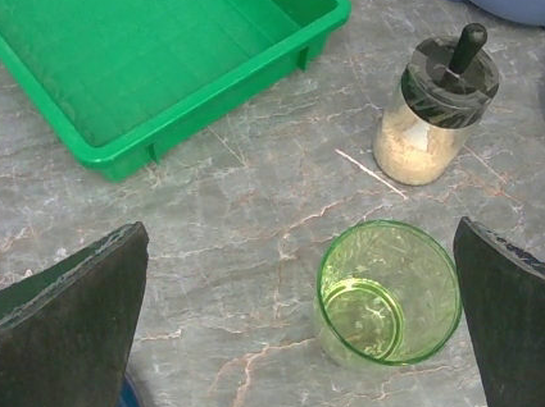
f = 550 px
[request] Would the part of the green tray located at (146,8) survive a crop that discards the right half of the image?
[reply] yes
[request] Say someone nudges the green tray located at (146,8) straight away from the middle of the picture. Would it slide right or left?
[reply] left
[request] Someone sharing the camera's viewpoint is told to glance toward the bottle located at (445,91). With 12 o'clock straight ahead, should they glance nearer 9 o'clock or 3 o'clock?
[reply] 3 o'clock
